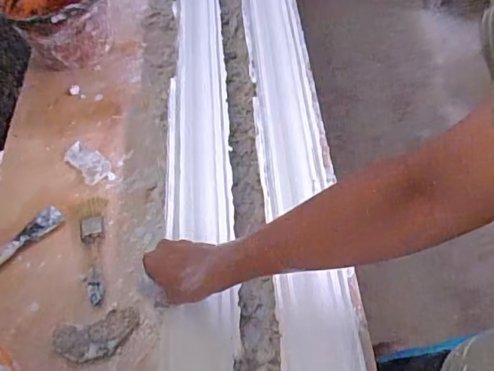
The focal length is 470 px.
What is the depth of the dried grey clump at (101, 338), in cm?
67.8
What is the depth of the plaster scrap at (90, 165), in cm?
86.2
